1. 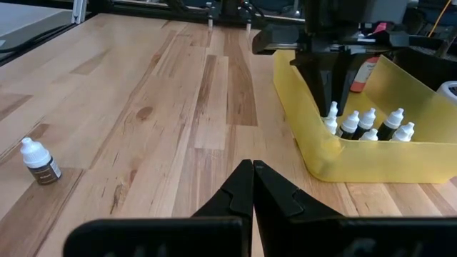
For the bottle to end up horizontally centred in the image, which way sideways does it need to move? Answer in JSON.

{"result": "right"}

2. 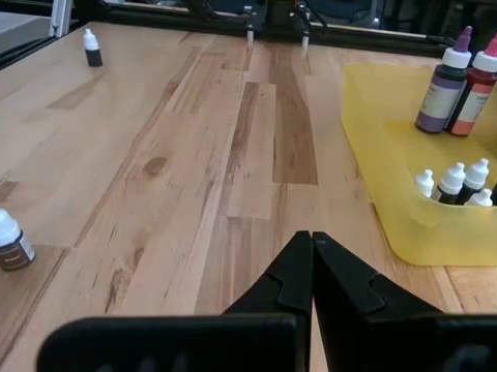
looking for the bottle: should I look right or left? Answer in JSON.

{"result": "right"}

